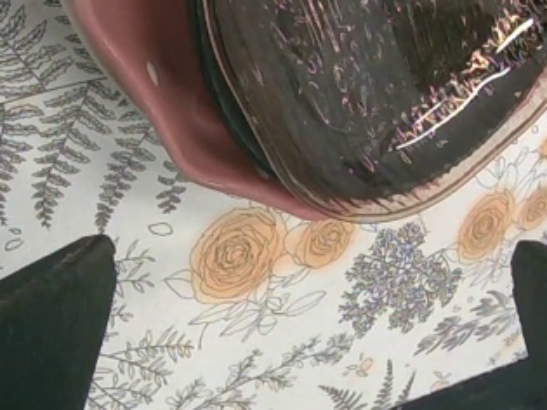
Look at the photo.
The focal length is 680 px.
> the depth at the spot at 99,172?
20.6 centimetres.
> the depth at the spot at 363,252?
29.4 centimetres.
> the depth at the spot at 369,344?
32.8 centimetres.
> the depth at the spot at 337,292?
29.6 centimetres.
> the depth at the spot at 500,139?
23.3 centimetres.
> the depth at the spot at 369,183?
21.3 centimetres.
